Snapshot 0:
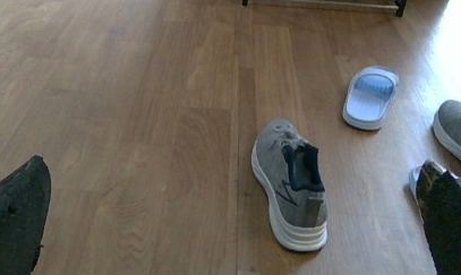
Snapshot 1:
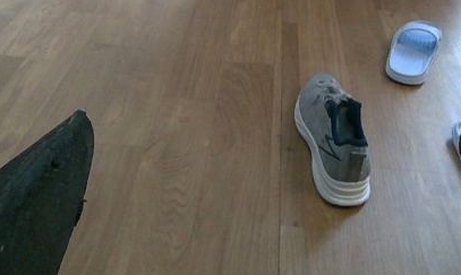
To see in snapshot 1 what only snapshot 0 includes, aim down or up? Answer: Up.
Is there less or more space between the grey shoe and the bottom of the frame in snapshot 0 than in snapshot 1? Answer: Less.
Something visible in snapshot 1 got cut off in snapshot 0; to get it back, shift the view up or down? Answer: Down.
